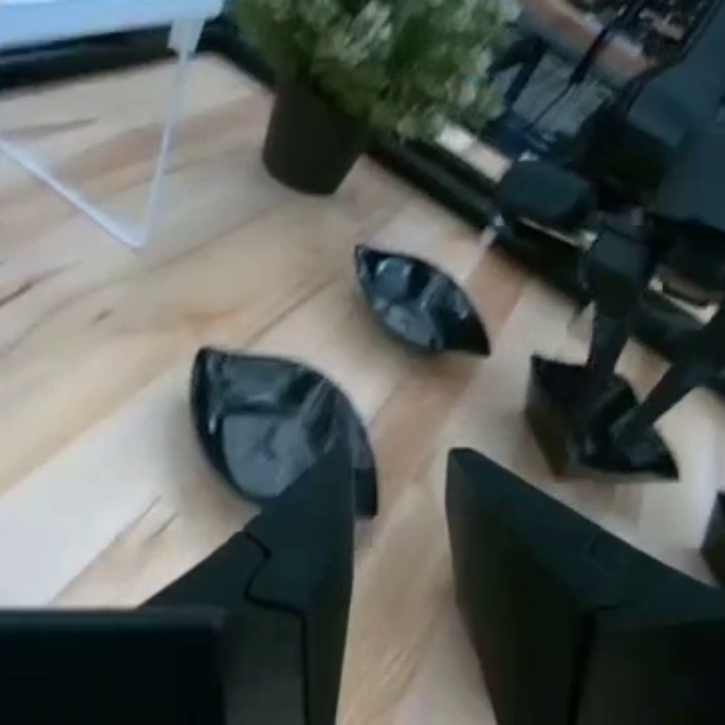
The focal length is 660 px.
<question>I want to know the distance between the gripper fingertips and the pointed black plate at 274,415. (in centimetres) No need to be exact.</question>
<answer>roughly 20 centimetres</answer>
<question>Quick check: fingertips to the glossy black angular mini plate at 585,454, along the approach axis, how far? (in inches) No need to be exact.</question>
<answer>roughly 10 inches</answer>
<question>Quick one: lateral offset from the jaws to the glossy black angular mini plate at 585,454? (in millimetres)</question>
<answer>130 millimetres to the right</answer>
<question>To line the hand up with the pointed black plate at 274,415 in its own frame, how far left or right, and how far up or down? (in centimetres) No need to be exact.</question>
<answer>4 centimetres to the left, 7 centimetres down</answer>
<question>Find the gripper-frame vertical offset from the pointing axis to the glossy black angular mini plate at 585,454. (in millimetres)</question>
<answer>121 millimetres down</answer>
